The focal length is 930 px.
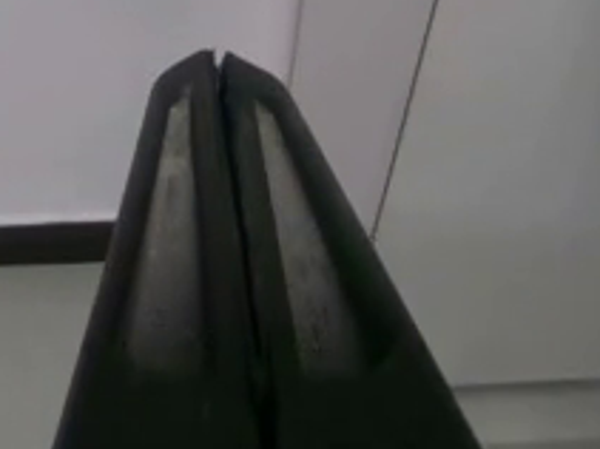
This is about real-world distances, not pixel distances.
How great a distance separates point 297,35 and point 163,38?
140mm

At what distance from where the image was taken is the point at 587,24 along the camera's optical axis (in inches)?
24.89

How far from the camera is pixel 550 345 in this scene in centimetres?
99.3

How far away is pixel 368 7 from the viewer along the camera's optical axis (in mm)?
738

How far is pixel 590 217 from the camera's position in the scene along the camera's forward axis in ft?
2.689

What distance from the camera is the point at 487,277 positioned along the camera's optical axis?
86.1 cm

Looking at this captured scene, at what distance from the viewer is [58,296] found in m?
1.187

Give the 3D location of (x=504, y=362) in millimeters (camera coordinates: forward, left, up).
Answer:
(1001, -198, -135)

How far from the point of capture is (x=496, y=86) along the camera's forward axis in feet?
2.161

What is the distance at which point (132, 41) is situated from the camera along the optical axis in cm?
96.6

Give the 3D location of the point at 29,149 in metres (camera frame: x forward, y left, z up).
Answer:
(1.061, 0.316, 0.087)

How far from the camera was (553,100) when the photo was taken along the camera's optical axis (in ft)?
2.258

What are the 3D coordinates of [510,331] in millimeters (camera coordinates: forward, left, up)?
(953, -194, -99)
